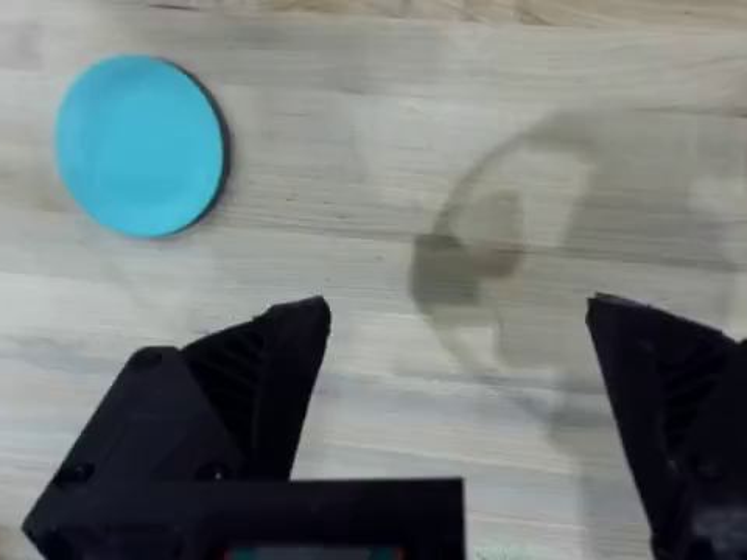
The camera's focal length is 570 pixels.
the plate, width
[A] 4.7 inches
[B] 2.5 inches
[A]
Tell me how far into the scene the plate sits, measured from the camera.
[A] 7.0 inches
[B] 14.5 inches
[B]
